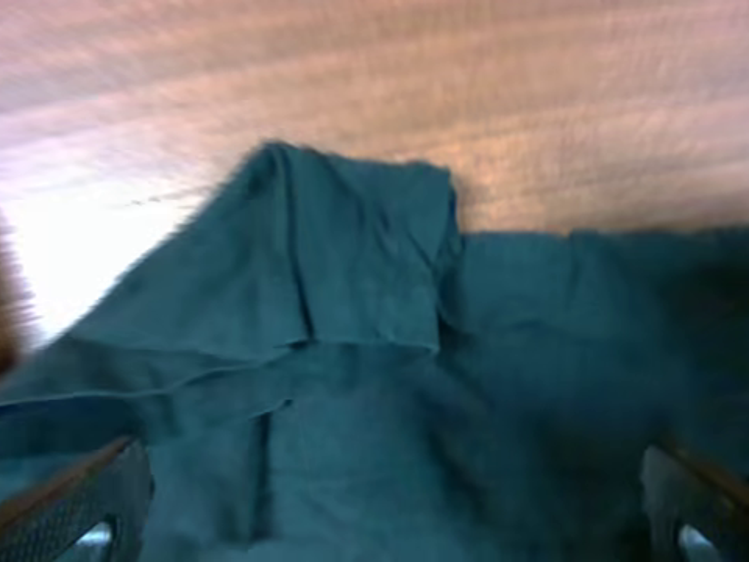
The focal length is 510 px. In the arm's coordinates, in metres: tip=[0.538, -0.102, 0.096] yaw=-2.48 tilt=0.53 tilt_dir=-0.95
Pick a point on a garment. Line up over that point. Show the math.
Garment: at (395, 384)
Going straight down, the gripper lands at: (389, 387)
Gap right in the image ≈ 0.002 m
Gap up in the image ≈ 0.001 m
Image right, in the arm's axes = (cos(yaw), sin(yaw)) = (cos(-2.48), sin(-2.48)) = (-0.789, -0.614)
Image up, in the arm's axes = (-sin(yaw), cos(yaw)) = (0.614, -0.789)
Move = gap right × image right + gap up × image up = 0.002 × (-0.789, -0.614) + 0.001 × (0.614, -0.789) = (-0.001, -0.002) m
Target = tip + move = (0.538, -0.102) + (-0.001, -0.002) = (0.537, -0.104) m
Distance to move = √((-0.001)² + (-0.002)²) = 0.002 m
Lined up before moving (within 0.02 m)? 0.002 < 0.02, so yes
